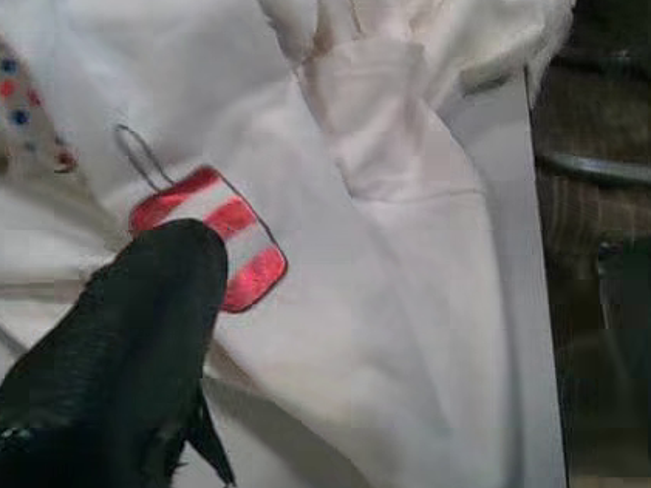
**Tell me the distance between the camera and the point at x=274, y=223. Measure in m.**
0.205 metres.

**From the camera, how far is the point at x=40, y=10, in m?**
0.192 metres.

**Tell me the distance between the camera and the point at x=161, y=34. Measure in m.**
0.202 metres.

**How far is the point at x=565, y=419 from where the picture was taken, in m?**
0.202 metres.

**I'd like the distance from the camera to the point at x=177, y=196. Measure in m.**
0.207 metres.

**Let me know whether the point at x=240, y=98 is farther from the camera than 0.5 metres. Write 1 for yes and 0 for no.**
0

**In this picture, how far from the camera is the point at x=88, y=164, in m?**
0.203 metres.

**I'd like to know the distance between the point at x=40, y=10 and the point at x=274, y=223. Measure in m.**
0.098 metres.

